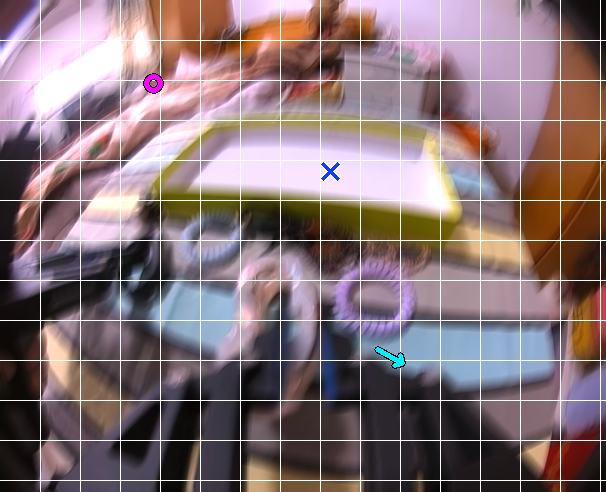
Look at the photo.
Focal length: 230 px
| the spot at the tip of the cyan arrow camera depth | 0.121 meters |
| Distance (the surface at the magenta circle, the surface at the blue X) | 2.201 meters |
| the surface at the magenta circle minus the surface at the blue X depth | 1.072 meters |
